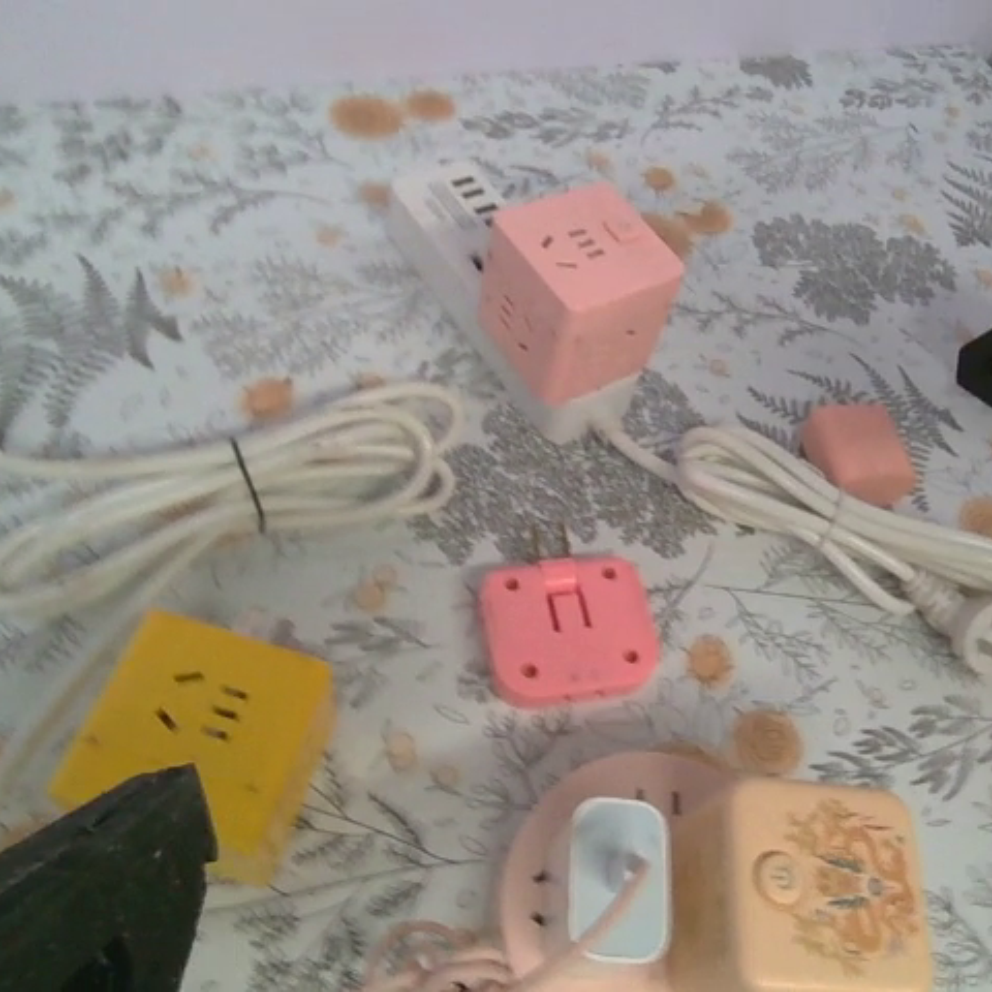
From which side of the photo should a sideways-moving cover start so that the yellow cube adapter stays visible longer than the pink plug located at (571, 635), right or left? right
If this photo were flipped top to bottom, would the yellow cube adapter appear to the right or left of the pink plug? left
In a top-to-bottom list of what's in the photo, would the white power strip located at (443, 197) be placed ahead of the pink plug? yes
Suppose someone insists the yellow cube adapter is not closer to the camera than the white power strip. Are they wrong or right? wrong
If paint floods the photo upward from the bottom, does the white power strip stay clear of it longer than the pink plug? yes
